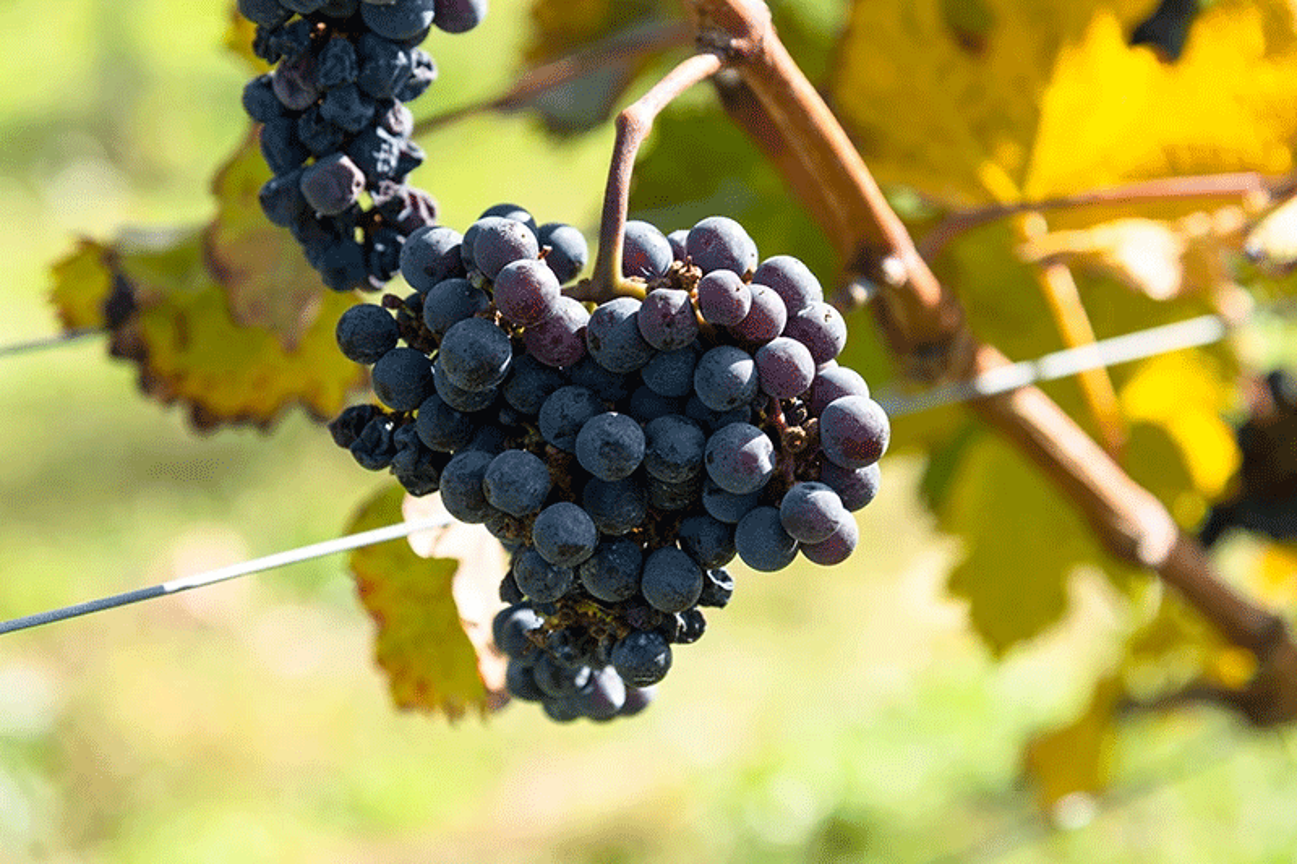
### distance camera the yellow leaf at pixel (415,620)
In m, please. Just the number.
0.472

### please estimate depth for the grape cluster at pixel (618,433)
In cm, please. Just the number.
36.5

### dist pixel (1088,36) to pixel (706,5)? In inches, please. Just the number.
6.2

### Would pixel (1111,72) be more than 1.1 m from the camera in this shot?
nope

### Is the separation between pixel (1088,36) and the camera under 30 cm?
nope

